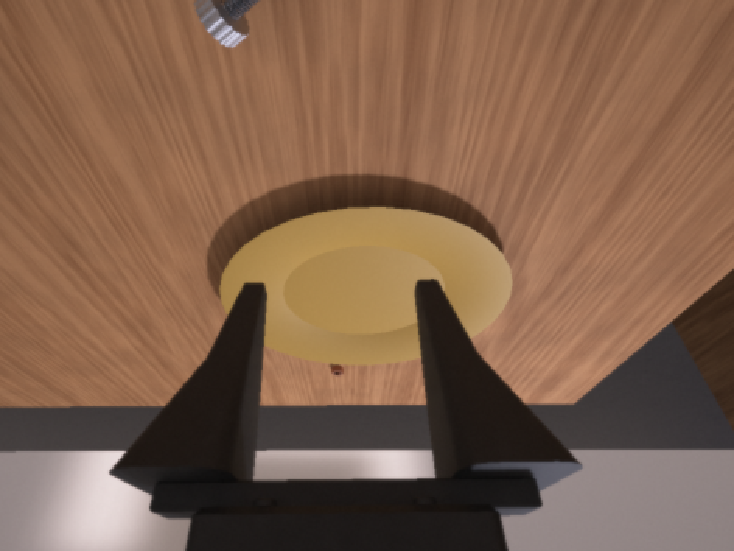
Prompt: Depth to the bolt at x=232, y=7, please. In cm, please. Answer in JSON.
Response: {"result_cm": 16.4}

Prompt: Guess how far the plate at x=366, y=282 is from the lens. In cm, please. Answer in JSON.
Response: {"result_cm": 35.8}

Prompt: Point x=478, y=206 closer than 60 cm to the lens? Answer in JSON.
Response: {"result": true}

Prompt: Please report the distance between the lens and point x=288, y=77. In cm, please. Answer in JSON.
Response: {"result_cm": 20.8}

Prompt: Which is further off, point x=2, y=190 or point x=543, y=75? Answer in JSON.
Response: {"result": "point x=2, y=190"}

Prompt: Tell me the distance between the camera and point x=599, y=55. In cm, please. Answer in JSON.
Response: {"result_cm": 21.0}

